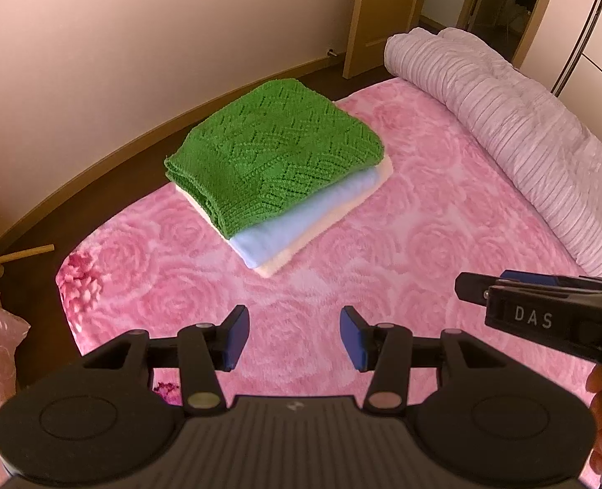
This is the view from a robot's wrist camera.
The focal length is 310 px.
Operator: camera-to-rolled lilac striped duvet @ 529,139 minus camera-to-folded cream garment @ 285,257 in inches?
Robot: 3.6
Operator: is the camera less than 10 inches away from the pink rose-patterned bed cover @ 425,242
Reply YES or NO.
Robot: NO
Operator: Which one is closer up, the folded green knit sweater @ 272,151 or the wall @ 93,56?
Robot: folded green knit sweater
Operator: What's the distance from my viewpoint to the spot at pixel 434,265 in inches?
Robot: 19.3
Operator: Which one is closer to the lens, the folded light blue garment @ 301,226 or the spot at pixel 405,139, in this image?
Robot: folded light blue garment @ 301,226
